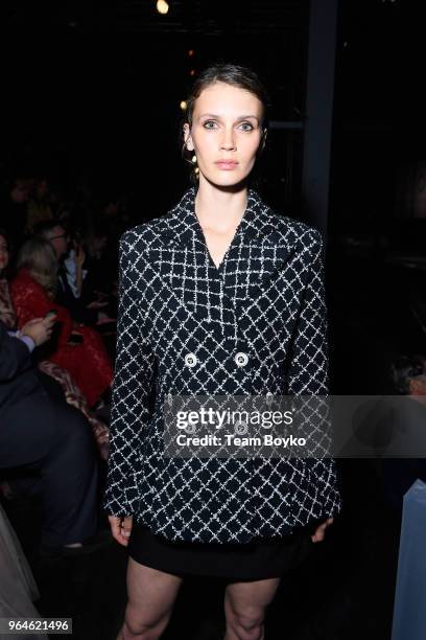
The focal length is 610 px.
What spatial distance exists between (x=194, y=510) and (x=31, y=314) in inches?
93.1

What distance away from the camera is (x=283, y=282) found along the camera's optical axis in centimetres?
149

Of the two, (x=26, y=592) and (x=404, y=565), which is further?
(x=26, y=592)

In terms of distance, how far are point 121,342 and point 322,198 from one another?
2528 mm

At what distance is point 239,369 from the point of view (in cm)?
145

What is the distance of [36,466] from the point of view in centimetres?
290

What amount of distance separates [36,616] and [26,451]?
845 millimetres

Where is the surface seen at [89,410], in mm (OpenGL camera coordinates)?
(-691, -504, -3416)

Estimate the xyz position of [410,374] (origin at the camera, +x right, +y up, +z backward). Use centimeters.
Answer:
(102, -28, -315)

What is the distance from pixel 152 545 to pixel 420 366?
6.66 ft

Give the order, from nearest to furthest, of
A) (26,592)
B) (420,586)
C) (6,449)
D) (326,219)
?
(420,586) < (26,592) < (6,449) < (326,219)

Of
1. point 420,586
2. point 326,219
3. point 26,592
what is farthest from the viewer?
point 326,219

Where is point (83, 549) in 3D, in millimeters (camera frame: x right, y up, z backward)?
(-620, -1093, -2918)

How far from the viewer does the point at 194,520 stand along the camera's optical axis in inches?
56.5

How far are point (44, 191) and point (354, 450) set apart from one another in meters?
4.19

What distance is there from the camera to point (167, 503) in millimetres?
1448

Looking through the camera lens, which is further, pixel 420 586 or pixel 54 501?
pixel 54 501

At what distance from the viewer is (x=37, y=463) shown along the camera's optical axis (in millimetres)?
2885

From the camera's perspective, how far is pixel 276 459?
1493 mm

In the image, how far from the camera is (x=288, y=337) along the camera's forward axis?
1.53 m

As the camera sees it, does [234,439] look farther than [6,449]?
No

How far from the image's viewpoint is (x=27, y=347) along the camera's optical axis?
9.02ft

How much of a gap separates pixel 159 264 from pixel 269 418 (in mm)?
465
